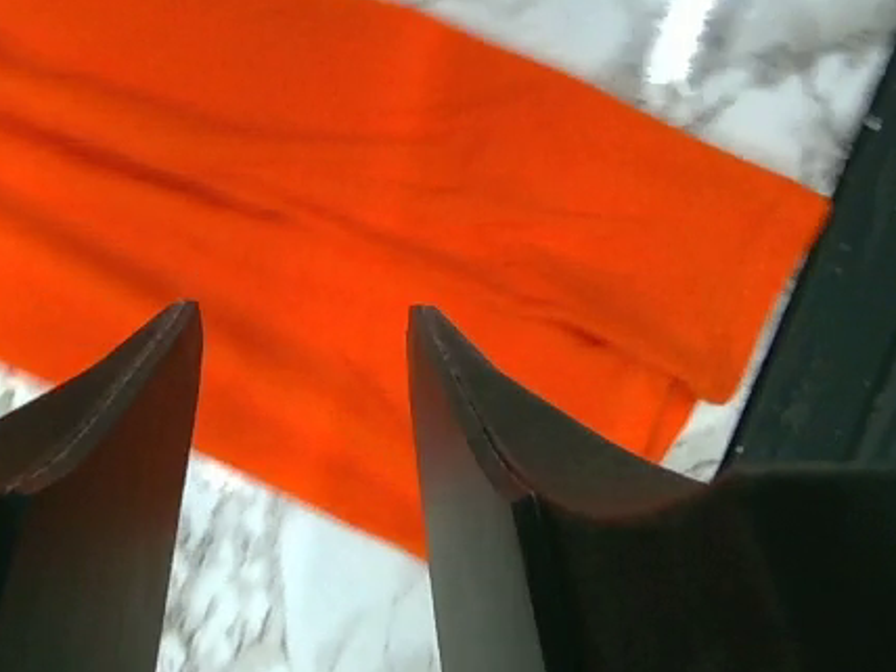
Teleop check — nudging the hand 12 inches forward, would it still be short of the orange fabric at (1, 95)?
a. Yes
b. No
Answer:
b.
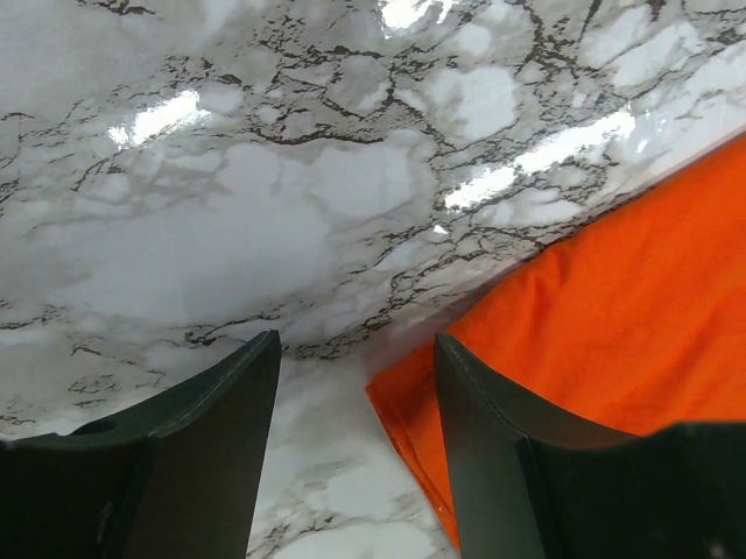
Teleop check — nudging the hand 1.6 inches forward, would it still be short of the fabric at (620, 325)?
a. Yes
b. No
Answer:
b.
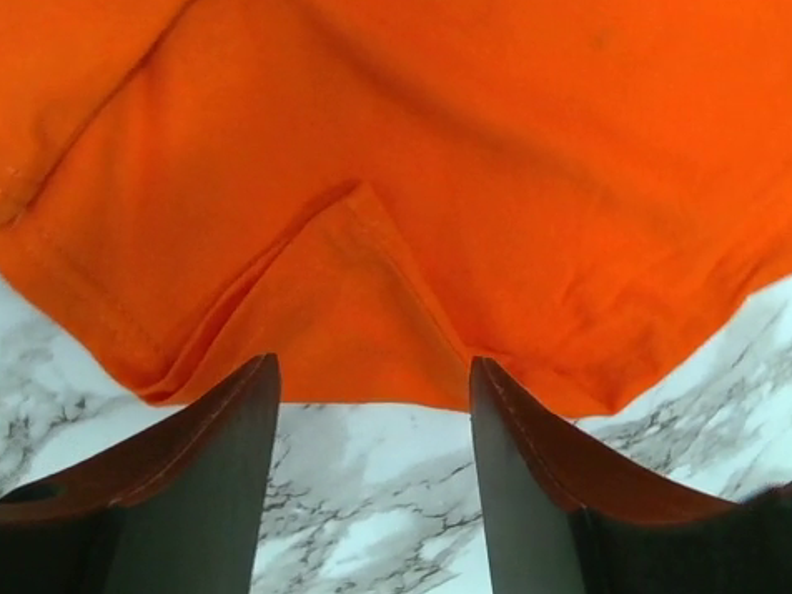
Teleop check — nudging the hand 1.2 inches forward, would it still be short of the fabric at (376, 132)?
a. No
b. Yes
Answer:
b.
